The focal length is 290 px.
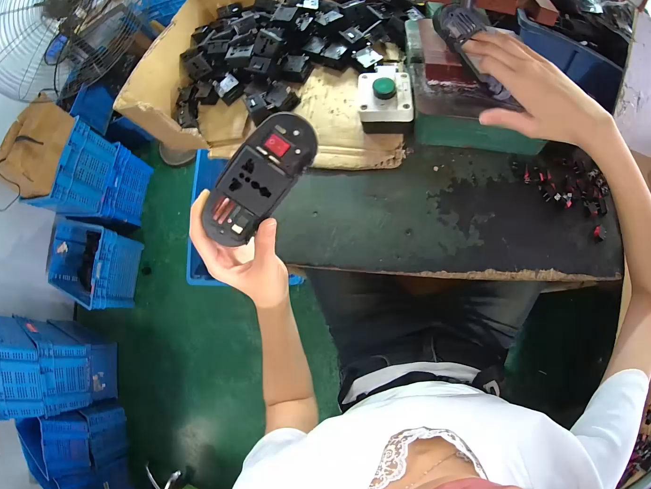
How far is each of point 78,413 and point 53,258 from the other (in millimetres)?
884

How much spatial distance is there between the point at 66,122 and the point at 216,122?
0.968m

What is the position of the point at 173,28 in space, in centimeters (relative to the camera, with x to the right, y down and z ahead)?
(-26.5, -39.0, 35.7)

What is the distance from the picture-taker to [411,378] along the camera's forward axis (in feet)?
1.229

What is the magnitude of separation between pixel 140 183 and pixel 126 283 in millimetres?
532

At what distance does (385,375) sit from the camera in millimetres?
400

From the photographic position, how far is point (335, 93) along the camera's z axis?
1.258 feet

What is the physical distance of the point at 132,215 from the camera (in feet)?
3.941

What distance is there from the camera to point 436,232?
1.074 ft

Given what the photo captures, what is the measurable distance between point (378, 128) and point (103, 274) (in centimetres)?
131.8

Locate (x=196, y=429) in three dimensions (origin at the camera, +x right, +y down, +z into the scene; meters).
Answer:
(-0.575, 0.879, 1.053)

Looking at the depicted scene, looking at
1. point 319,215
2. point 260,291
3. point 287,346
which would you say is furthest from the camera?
point 319,215

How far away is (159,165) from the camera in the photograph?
4.386 ft

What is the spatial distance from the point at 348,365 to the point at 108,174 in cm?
132.6

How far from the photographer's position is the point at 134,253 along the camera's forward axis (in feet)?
3.918

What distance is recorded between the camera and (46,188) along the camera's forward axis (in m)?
0.721

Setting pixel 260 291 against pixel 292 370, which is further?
pixel 292 370

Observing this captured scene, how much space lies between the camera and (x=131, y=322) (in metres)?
1.255

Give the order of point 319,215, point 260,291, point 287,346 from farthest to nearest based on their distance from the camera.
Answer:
point 319,215
point 287,346
point 260,291

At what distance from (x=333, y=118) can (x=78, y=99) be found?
1.443 m

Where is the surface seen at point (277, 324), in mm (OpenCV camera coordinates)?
(-50, 86, 301)
